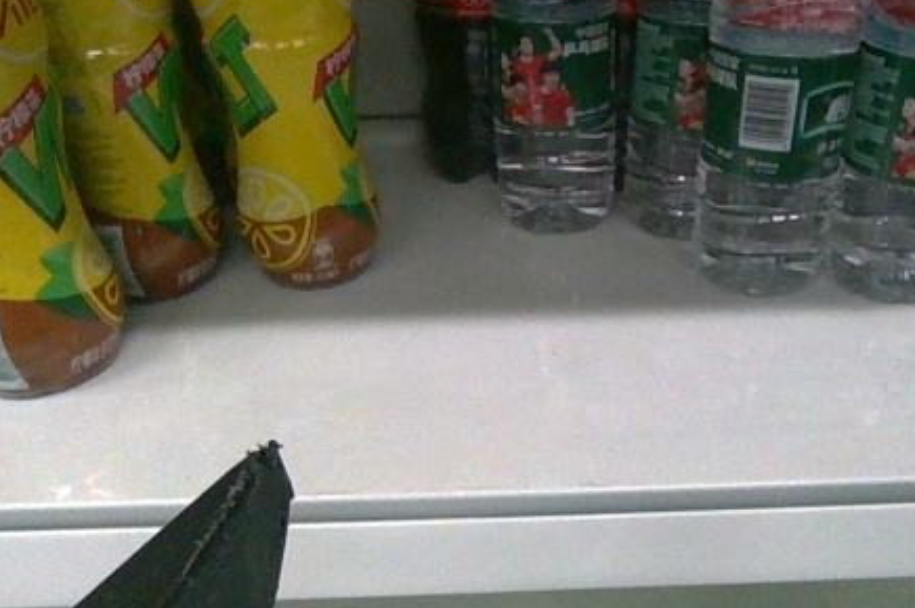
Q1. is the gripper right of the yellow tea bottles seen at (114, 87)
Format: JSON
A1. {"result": true}

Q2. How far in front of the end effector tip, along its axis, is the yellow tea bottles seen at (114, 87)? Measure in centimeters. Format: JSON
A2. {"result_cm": 26.5}

